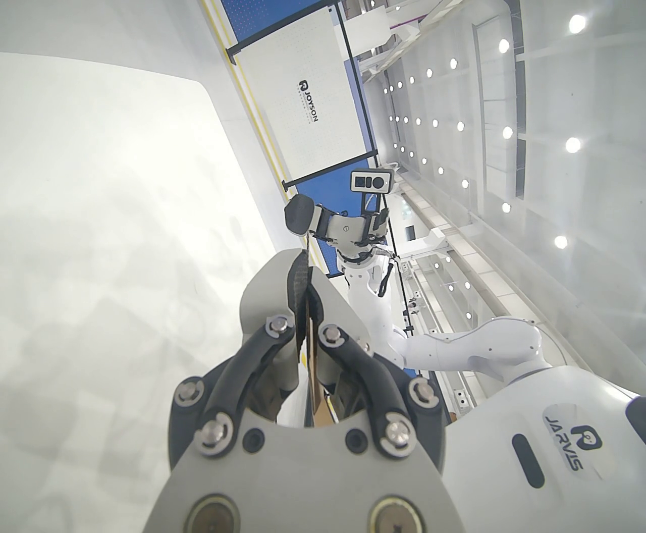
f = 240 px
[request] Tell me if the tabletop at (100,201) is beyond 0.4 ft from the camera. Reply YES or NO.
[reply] YES.
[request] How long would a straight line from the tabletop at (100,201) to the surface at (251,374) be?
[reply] 0.9 ft.
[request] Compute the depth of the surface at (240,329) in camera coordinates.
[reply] 1.4 ft.
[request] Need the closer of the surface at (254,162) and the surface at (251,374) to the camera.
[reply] The surface at (251,374).
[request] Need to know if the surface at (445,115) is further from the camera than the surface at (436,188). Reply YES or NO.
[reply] NO.
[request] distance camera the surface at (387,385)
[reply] 0.2 ft.
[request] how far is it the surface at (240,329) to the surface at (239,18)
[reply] 10.4 ft.
